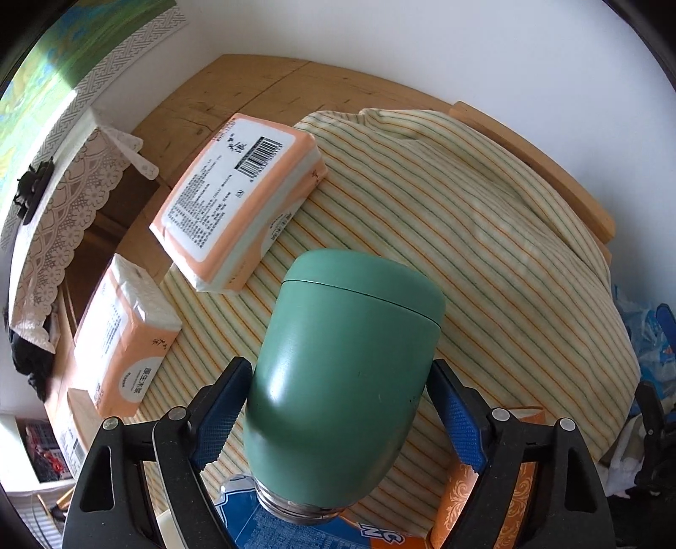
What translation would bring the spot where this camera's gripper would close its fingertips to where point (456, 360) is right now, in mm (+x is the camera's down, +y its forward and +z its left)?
(8, 8, -69)

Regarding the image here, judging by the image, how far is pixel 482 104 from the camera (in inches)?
19.99

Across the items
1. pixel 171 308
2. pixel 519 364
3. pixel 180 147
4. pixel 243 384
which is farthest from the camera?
pixel 180 147

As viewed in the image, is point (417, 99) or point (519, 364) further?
point (417, 99)

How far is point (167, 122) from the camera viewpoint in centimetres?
75.3

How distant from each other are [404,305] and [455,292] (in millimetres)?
80

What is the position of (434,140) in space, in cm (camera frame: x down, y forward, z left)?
(-12.9, 19.1, -8.3)

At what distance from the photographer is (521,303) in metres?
0.14

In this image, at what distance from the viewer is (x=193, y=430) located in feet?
0.20

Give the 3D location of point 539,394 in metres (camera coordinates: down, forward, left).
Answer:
(0.069, 0.121, -0.130)

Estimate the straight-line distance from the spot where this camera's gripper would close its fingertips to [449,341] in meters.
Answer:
0.07

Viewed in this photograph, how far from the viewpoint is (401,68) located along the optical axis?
1.862ft

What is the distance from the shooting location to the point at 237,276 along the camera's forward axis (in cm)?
14.9

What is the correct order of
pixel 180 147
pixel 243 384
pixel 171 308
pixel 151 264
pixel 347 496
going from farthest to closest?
pixel 180 147, pixel 151 264, pixel 171 308, pixel 243 384, pixel 347 496

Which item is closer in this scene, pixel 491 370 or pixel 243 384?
pixel 243 384

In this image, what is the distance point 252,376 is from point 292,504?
2.23 inches

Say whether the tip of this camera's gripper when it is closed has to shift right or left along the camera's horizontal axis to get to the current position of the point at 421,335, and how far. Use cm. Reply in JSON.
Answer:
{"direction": "right", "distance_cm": 2.8}

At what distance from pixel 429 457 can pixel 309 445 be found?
0.10 meters

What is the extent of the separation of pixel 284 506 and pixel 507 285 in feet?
0.55

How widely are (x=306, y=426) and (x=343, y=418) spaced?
1.2 cm

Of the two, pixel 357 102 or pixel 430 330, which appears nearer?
pixel 430 330

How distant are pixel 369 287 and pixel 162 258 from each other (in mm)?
691

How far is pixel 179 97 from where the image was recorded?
80.9 cm

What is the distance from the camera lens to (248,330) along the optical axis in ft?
0.54

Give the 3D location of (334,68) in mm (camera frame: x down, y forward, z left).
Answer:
(-785, 685, 18)

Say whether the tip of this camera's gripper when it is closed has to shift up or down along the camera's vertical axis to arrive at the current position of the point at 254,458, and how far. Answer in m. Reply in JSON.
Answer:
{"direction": "down", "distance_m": 0.031}

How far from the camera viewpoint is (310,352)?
0.263 ft
